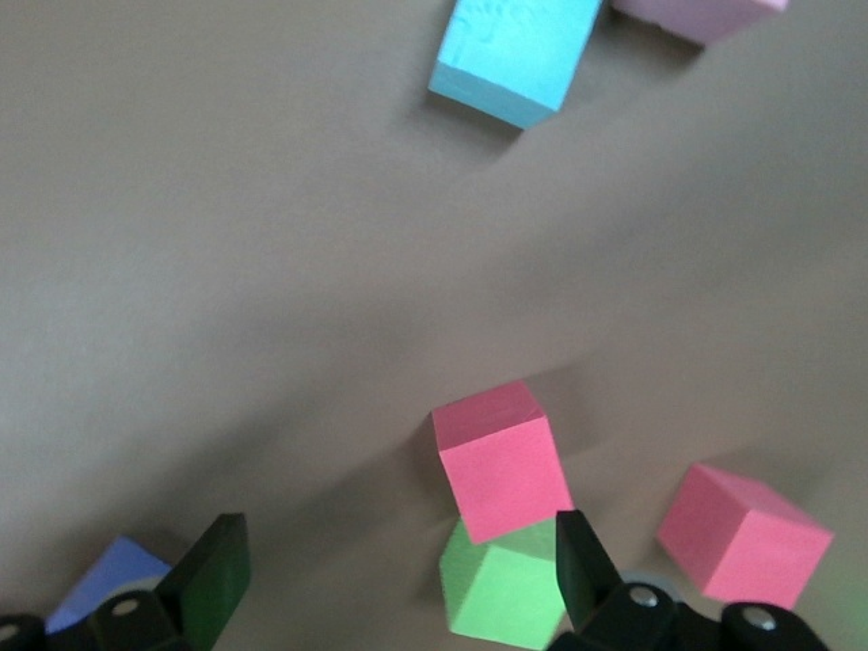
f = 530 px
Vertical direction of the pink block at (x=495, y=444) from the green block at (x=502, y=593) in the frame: up
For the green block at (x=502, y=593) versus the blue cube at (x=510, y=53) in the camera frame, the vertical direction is down.
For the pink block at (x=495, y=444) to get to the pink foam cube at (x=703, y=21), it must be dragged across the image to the right.
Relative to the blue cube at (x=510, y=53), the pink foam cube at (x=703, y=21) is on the right in the image.
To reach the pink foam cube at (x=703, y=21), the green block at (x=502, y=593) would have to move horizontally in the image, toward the right.
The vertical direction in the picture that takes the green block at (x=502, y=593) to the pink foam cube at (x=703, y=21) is up.
